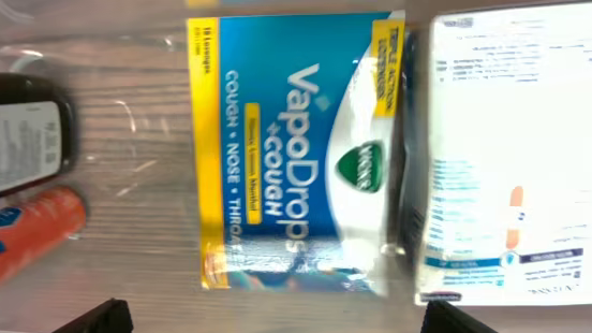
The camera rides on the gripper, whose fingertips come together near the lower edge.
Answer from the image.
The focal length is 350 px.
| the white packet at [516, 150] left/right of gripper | Right. |
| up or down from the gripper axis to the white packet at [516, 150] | Up. |
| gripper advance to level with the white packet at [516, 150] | 4 cm. |
